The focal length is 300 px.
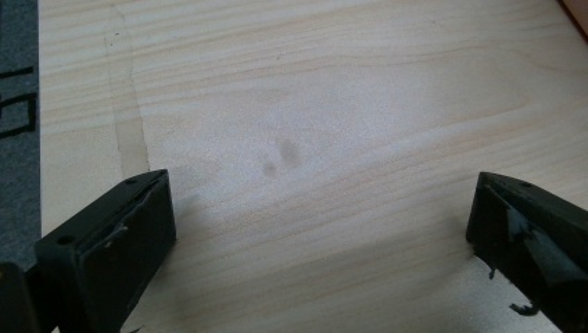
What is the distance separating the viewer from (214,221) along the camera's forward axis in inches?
3.89

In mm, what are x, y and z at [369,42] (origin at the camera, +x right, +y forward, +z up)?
(30, 120, 50)

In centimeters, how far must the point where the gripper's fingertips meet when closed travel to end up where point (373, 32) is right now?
6.6

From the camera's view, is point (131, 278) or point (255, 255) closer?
point (131, 278)

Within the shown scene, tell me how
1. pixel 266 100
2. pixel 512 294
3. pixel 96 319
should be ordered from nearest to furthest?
pixel 96 319, pixel 512 294, pixel 266 100

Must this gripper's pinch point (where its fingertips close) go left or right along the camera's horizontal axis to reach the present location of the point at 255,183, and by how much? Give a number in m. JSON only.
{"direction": "left", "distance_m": 0.022}

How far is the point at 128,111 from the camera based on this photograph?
0.362 feet

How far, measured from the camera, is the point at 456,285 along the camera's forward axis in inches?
3.65

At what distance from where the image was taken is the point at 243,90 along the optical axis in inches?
4.44

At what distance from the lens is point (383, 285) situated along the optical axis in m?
0.093

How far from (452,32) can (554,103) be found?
0.151 ft

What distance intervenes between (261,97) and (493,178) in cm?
7.8

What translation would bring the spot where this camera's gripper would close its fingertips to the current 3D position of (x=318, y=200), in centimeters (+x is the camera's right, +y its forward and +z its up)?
(-0.1, -1.3, -0.4)

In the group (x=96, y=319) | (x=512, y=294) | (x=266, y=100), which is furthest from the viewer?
(x=266, y=100)

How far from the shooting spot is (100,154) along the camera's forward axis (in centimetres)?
10.5

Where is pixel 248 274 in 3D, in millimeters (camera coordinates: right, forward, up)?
(-14, 94, -34)

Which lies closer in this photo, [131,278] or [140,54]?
[131,278]

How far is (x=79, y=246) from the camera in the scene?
0.181 feet

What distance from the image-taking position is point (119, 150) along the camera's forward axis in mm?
106

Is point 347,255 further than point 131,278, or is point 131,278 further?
point 347,255

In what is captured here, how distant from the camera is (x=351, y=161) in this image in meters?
0.105

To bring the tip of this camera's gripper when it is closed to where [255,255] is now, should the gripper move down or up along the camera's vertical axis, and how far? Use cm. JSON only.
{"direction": "down", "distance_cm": 2.1}

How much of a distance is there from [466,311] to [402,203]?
1.45 inches

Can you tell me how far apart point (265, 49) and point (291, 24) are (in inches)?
0.63

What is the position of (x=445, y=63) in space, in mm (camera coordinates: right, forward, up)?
(59, 117, 40)

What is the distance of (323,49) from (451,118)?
0.180 ft

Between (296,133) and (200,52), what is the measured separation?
51 millimetres
